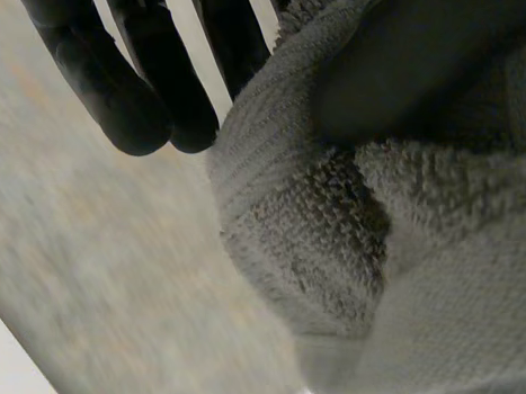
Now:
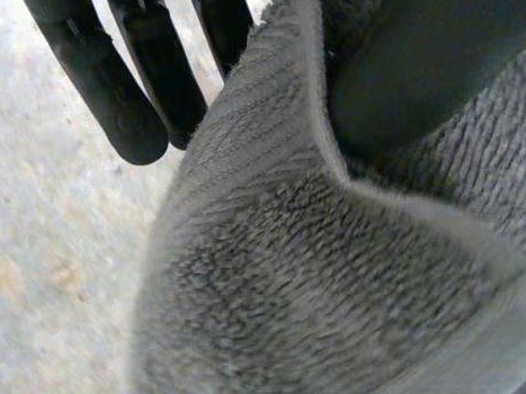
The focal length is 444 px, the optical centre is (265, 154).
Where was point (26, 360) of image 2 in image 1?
[148, 215]
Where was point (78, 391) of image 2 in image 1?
[190, 236]
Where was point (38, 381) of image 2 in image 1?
[160, 229]
